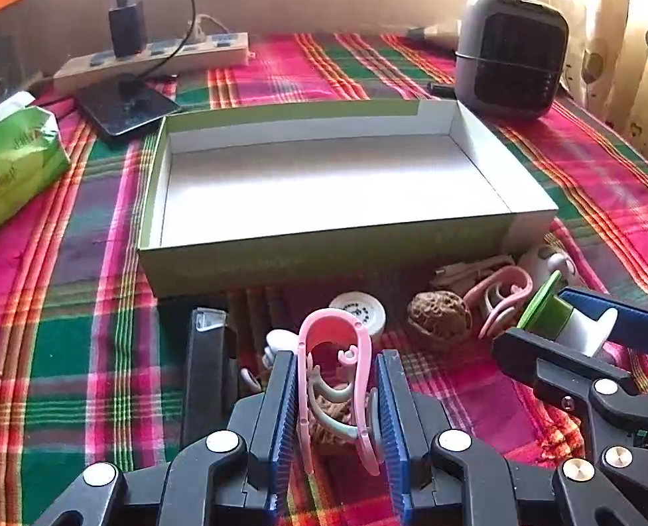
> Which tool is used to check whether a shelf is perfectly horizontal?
A spirit level
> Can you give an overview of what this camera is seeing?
Dark robotic grippers reach in over a table covered with a colourful plaid cloth, and one of them is around a pink clip-like item. Behind them sits an open, empty box, with walnuts and other small objects scattered in front of it. A power strip, a phone-like device and a dark rounded appliance are towards the back.
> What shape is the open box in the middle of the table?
It is a shallow rectangle.
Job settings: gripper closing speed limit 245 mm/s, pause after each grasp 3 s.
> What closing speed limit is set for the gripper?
The gripper's closing speed limit is 245 mm/s.
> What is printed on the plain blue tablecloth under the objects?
The tablecloth isn't plain blue; it has a multicoloured plaid pattern with a lot of pink and green.
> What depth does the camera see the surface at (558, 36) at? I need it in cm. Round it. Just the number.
32
